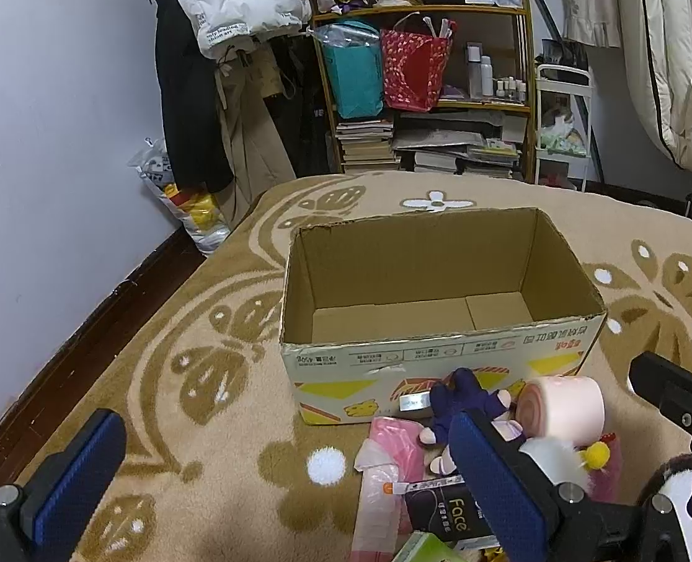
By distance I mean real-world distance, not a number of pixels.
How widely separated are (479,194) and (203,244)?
1004 millimetres

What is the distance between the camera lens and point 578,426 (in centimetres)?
21.1

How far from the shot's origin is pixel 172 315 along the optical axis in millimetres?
454

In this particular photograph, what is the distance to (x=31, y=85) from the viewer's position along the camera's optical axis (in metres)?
0.679

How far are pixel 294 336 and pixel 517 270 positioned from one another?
247 mm

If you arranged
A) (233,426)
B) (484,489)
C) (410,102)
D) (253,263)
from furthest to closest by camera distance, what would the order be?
(410,102), (253,263), (233,426), (484,489)

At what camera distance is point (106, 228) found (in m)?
1.037

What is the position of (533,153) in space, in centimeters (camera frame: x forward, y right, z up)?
(108.7, 61.8, 41.0)

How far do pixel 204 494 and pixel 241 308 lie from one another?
0.236 meters

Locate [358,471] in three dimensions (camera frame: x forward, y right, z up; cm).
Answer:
(27.2, 1.3, -14.7)

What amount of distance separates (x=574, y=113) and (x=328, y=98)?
35.61 inches

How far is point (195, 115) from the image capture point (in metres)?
0.995

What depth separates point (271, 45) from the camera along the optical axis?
107.6cm

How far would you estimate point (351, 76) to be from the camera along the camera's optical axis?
1.039 meters

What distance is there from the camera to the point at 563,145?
101.5cm

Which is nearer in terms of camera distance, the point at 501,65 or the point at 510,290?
the point at 510,290

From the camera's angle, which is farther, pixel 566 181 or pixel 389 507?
pixel 566 181

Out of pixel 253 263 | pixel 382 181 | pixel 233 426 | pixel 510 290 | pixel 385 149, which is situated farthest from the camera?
pixel 385 149

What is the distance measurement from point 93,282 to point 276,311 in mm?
921

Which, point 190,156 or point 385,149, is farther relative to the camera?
point 385,149

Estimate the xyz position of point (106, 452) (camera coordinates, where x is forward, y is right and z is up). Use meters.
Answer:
(0.078, -0.061, -0.045)

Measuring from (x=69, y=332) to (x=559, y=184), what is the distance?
5.662 ft

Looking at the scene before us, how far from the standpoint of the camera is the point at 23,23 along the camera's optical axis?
58.1cm
